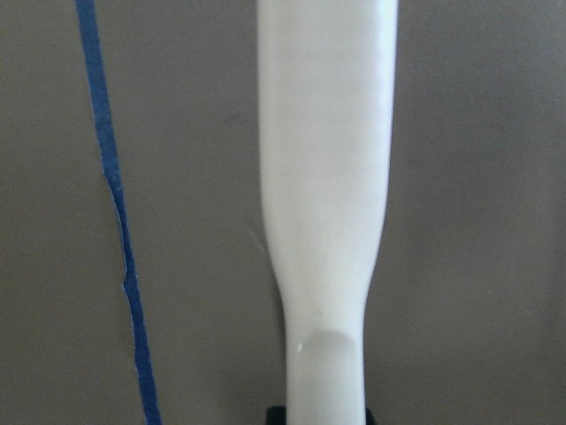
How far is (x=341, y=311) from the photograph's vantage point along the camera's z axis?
14.6cm

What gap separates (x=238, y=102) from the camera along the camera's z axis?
218 mm

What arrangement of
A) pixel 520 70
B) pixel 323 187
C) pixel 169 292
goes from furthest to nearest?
pixel 169 292 > pixel 520 70 > pixel 323 187

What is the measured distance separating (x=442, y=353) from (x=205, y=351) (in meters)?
0.139

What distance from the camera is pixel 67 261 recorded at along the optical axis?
0.787ft

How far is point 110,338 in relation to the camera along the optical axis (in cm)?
24.7

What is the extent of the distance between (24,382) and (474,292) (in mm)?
278

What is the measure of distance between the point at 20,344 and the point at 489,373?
0.282 meters

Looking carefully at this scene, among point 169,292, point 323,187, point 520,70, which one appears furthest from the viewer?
point 169,292

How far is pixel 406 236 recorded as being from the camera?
0.225m

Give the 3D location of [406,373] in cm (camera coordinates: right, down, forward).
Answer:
(7.1, 9.5, 23.9)

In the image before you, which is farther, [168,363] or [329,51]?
[168,363]

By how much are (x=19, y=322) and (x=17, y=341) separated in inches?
0.50

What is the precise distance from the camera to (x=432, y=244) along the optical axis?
0.738 feet

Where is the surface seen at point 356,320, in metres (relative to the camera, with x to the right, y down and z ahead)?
(0.027, 0.040, 0.152)

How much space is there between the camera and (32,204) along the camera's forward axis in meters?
0.235

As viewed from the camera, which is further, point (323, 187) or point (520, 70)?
point (520, 70)

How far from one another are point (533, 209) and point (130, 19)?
23.6cm

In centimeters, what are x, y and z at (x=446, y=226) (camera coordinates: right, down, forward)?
(8.8, 0.8, 22.3)

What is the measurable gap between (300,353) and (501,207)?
5.64 inches

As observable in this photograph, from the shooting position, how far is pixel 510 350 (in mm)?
233

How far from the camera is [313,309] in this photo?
0.475ft

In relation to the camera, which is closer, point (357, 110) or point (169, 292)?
point (357, 110)
